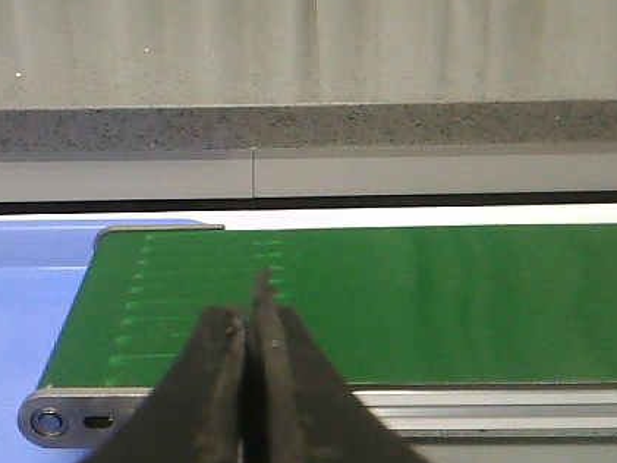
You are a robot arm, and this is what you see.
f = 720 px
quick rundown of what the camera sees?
A flat green surface, which looks like a conveyor belt, runs across the view with a metal rail along its near edge. Behind it are pale panels and a speckled grey strip, and there's a blue area at the left. Dark, blurry gripper fingers stick up in the foreground, and nothing is sitting on the green surface.
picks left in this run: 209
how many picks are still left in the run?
There are 209 picks left.
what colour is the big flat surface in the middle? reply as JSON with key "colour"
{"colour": "green"}
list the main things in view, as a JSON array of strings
["green belt-like surface", "metal rail", "dark blurry gripper fingers", "speckled grey strip", "pale wall panels", "blue surface"]
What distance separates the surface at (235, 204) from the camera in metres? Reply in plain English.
Depth: 0.628 metres.
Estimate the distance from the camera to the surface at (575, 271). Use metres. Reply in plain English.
About 0.401 metres from the camera.
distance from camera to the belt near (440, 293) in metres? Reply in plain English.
Maybe 0.377 metres.
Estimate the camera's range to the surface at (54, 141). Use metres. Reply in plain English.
That's 0.574 metres.
